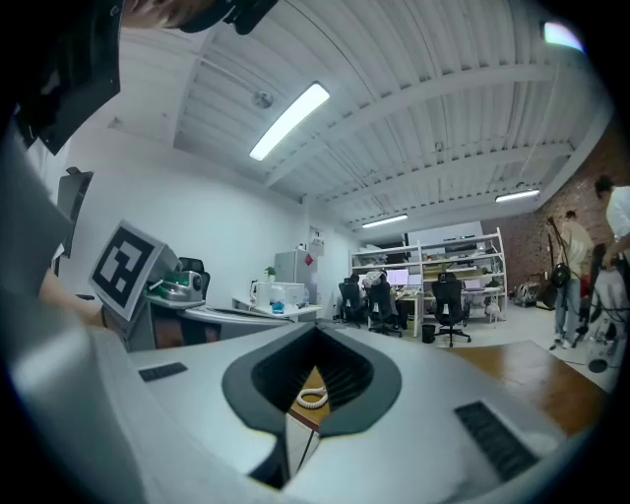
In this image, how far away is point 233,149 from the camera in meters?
1.819

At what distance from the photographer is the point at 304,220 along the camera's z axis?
3.025 meters

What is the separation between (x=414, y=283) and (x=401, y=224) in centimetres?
191.6

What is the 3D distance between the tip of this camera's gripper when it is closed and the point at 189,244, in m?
2.239

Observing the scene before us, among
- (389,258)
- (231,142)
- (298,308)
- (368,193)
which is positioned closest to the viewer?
(298,308)

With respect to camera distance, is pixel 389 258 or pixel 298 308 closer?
pixel 298 308

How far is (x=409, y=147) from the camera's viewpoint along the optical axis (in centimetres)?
168.6

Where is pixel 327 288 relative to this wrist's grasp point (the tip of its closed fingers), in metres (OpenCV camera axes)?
(0.265, 0.815, 3.088)

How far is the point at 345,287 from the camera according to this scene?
3.167 m

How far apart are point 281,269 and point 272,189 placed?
1558mm

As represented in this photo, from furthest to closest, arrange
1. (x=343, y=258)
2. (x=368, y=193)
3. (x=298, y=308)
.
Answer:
(x=343, y=258)
(x=368, y=193)
(x=298, y=308)

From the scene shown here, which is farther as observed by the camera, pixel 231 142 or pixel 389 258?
pixel 389 258

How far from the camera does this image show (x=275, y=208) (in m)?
2.700

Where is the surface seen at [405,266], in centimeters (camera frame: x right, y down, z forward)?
(228.6, 42.5, 343.5)

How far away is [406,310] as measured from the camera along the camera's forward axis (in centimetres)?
211.8

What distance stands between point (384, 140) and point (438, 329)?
334.6 centimetres

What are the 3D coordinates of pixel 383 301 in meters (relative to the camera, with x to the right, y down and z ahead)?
(1.097, 0.844, 2.201)

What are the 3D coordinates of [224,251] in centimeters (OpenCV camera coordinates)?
(-131.5, 2.7, 195.3)

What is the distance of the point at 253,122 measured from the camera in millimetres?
1433

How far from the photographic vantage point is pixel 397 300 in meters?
2.281

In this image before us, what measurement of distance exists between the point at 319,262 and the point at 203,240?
2141 mm

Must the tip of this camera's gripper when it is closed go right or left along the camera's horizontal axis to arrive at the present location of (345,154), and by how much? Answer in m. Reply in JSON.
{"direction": "right", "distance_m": 0.456}

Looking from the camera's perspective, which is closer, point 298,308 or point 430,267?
point 298,308

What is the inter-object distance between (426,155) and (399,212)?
208.2 cm

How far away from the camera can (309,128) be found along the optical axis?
1.574 meters

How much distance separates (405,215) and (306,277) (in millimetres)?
2557

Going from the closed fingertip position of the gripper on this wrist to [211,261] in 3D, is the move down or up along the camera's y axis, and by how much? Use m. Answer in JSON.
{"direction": "down", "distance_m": 0.109}
